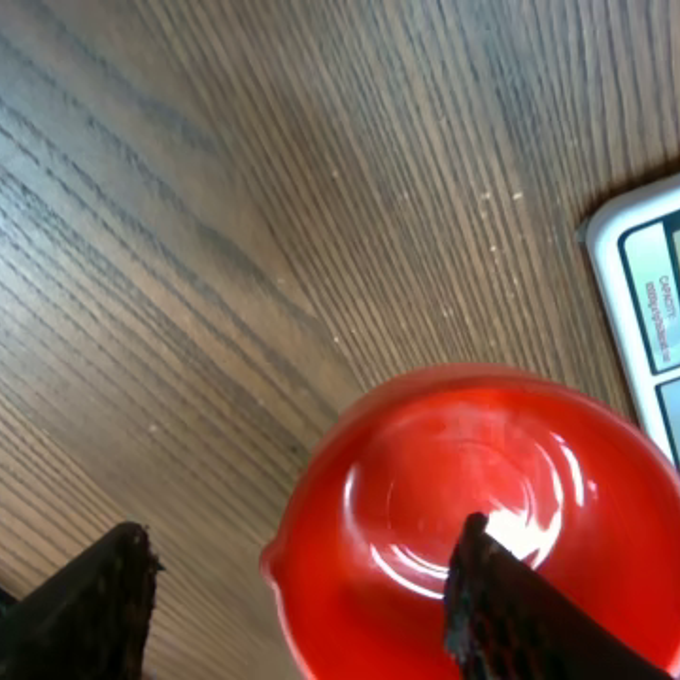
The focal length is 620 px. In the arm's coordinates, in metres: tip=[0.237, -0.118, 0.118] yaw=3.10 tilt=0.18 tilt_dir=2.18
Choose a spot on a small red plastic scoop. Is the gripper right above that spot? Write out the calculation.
Small red plastic scoop: at (469, 441)
Going straight down, the gripper lands at: (304, 558)
Gap right in the picture ≈ 0.027 m
Gap up in the picture ≈ 0.015 m
Picture right, in the arm's axes = (cos(yaw), sin(yaw)) = (cos(3.10), sin(3.10)) = (-0.999, 0.042)
Picture up, in the arm's axes = (-sin(yaw), cos(yaw)) = (-0.042, -0.999)
Move = gap right × picture right + gap up × picture up = 0.027 × (-0.999, 0.042) + 0.015 × (-0.042, -0.999) = (-0.028, -0.014) m
Goal = tip + move = (0.237, -0.118) + (-0.028, -0.014) = (0.209, -0.132) m
Length of the move = √((-0.028)² + (-0.014)²) = 0.031 m
Lined up (within 0.02 m)? 0.031 ≥ 0.02, so no
